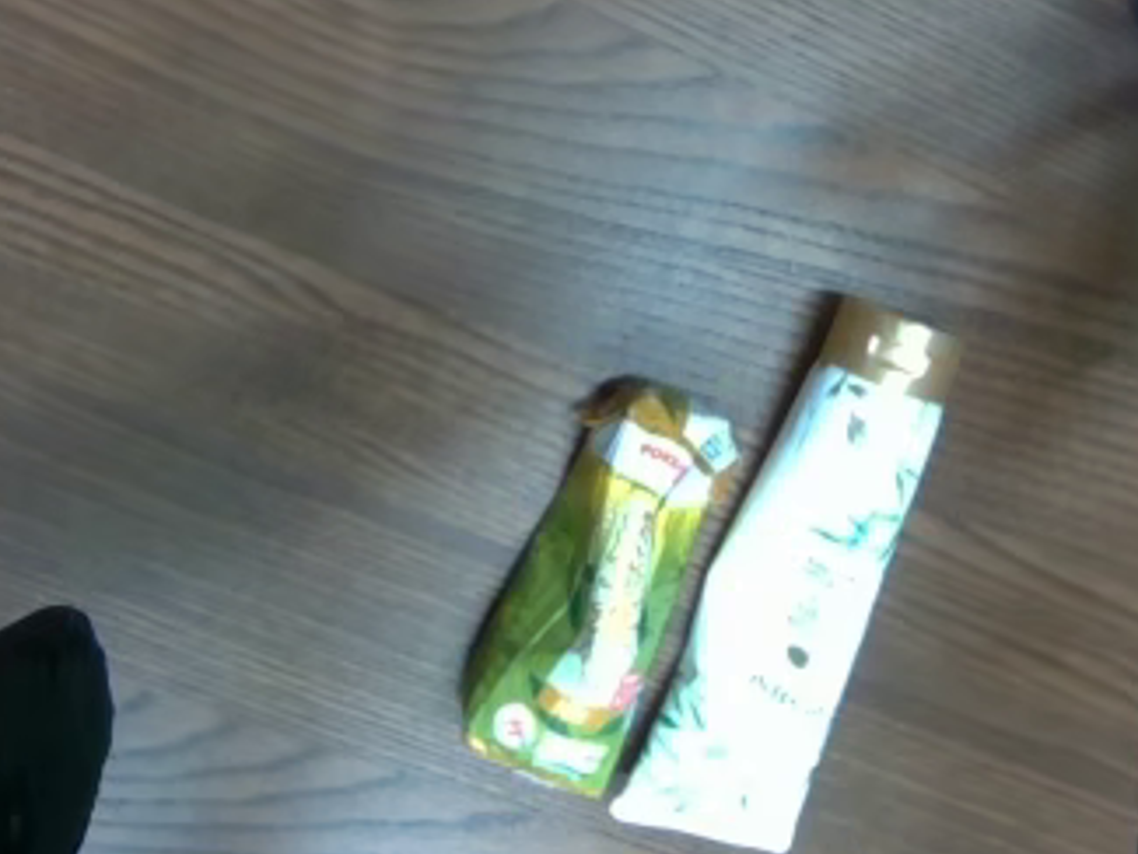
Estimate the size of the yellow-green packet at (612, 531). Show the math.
Real size ≈ 13.6 cm
Endpoints: (521, 767), (668, 389)
Size in the image = √((668 − 521)² + (767 − 389)²) = 406 px
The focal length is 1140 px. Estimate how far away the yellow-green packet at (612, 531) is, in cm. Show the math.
Depth = focal length × real size ÷ size in the image = 1140 × 13.6 ÷ 406 = 38.2 cm
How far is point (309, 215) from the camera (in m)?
0.40
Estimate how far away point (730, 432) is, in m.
0.41
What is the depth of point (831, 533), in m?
0.40
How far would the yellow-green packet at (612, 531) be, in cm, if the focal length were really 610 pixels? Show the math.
Depth = focal length × real size ÷ size in the image = 610 × 13.6 ÷ 406 = 20.4 cm
